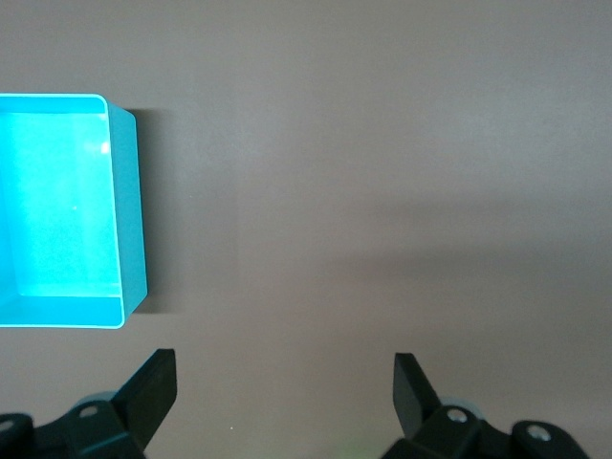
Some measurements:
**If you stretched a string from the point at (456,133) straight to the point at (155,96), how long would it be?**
approximately 0.471 meters

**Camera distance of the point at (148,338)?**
approximately 0.635 meters

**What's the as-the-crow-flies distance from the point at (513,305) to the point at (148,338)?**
approximately 0.625 meters

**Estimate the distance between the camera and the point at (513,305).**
approximately 0.625 meters

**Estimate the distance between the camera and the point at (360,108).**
approximately 0.570 meters

